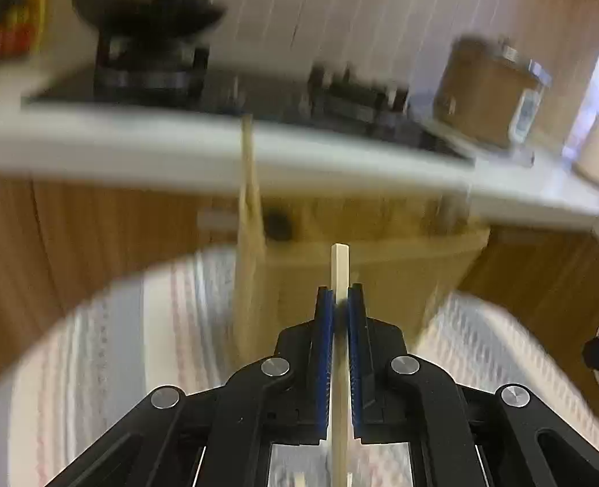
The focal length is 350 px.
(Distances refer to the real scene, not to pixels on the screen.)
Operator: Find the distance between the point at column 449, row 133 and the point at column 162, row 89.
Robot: 23.9 in
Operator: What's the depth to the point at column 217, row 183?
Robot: 14.7 in
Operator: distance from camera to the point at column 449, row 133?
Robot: 28.4 in
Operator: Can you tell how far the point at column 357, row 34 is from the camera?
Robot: 32.3 in
